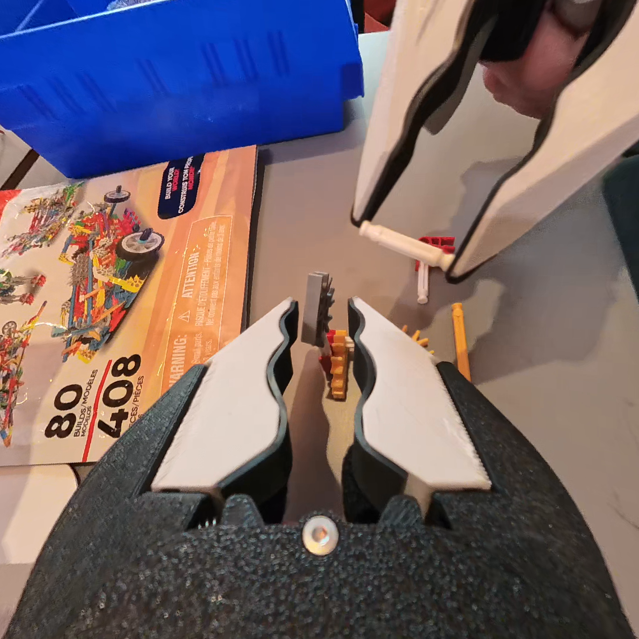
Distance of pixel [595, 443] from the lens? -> 5.6 in.
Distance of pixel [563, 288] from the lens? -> 7.1 in.
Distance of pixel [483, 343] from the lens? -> 6.8 in.
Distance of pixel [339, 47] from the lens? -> 8.8 in.
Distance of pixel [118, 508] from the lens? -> 2.3 in.
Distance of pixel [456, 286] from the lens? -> 7.6 in.
